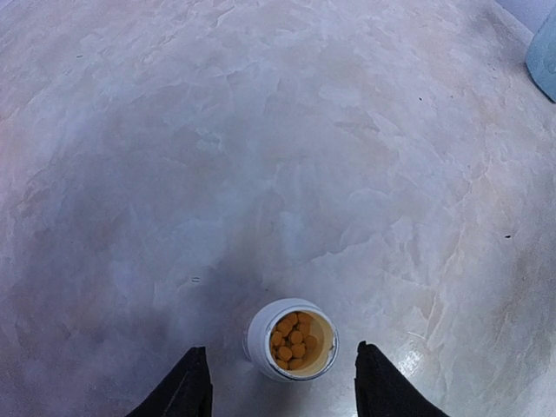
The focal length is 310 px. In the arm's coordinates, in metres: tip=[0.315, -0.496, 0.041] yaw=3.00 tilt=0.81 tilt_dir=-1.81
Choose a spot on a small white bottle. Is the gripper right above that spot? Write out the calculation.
Small white bottle: at (291, 340)
Spot straight below the gripper: (282, 360)
Gap right in the picture ≈ 0.002 m
Gap up in the picture ≈ 0.008 m
Picture right, in the arm's axes = (cos(yaw), sin(yaw)) = (cos(3.00), sin(3.00)) = (-0.990, 0.141)
Picture up, in the arm's axes = (-sin(yaw), cos(yaw)) = (-0.141, -0.990)
Move = gap right * picture right + gap up * picture up = 0.002 * (-0.990, 0.141) + 0.008 * (-0.141, -0.990) = (-0.003, -0.008) m
Goal = tip + move = (0.315, -0.496) + (-0.003, -0.008) = (0.312, -0.504) m
Distance to move = sqrt((-0.003)^2 + (-0.008)^2) = 0.009 m
Lined up (within 0.02 m)? 0.009 < 0.02, so yes
